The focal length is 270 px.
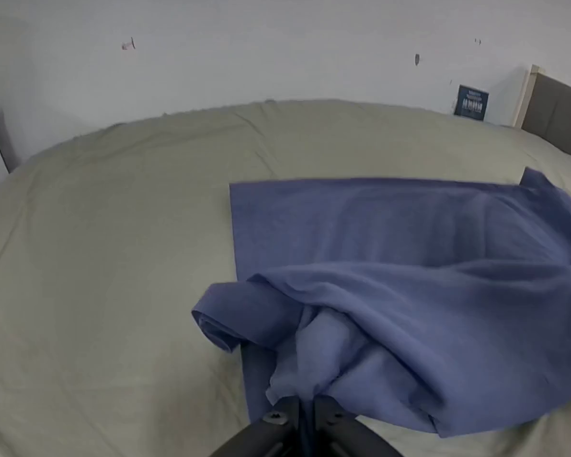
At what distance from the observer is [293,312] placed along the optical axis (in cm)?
16.2

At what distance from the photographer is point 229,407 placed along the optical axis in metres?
0.139

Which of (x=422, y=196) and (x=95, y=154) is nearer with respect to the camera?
(x=422, y=196)

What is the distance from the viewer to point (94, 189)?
0.386m

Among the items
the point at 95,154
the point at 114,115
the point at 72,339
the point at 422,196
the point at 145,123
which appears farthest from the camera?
the point at 114,115

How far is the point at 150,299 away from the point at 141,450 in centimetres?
12.1

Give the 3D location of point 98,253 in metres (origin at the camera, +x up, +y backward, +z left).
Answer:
(-0.018, -0.257, 0.206)

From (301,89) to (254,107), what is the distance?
24.1 centimetres

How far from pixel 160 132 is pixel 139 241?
1.426ft

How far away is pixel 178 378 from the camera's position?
0.507 ft

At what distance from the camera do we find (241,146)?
46.8 cm

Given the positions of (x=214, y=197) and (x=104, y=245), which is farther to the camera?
(x=214, y=197)

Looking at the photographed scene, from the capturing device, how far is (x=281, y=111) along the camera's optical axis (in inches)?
27.33

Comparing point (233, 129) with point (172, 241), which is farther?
point (233, 129)

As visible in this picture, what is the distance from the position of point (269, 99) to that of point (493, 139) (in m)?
0.721

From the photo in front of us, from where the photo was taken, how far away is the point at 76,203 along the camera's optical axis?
356 mm

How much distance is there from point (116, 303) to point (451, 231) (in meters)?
0.342

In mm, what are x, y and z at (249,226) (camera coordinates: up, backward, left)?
(2, -275, 36)

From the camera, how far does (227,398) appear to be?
14.4 centimetres

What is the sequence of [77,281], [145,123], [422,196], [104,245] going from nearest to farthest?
[77,281], [104,245], [422,196], [145,123]

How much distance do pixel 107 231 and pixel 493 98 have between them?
142.9 cm

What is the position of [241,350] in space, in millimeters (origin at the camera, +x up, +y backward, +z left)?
(-80, -167, 30)

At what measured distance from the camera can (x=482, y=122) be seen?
940 millimetres
